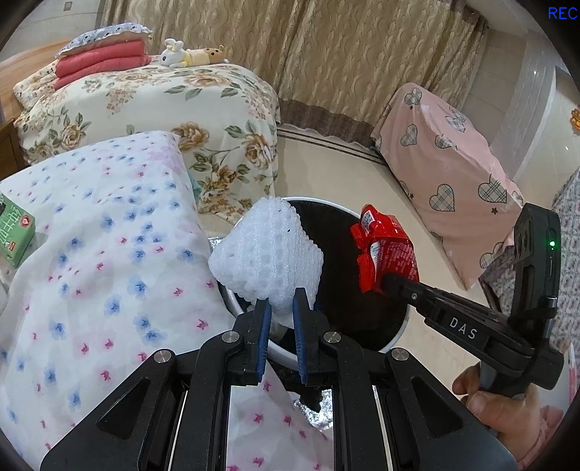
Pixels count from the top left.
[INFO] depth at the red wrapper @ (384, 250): 16.7 centimetres
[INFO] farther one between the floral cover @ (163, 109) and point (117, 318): The floral cover @ (163, 109)
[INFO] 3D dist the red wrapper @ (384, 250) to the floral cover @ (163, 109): 81.4 centimetres
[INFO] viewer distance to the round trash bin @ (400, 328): 17.5 centimetres
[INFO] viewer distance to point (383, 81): 142.4 centimetres
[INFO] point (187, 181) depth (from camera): 25.5 centimetres
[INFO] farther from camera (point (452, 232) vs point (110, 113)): Point (452, 232)
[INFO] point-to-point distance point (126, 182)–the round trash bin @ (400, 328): 31.0 centimetres
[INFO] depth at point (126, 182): 19.1 centimetres
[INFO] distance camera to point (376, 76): 139.4 centimetres
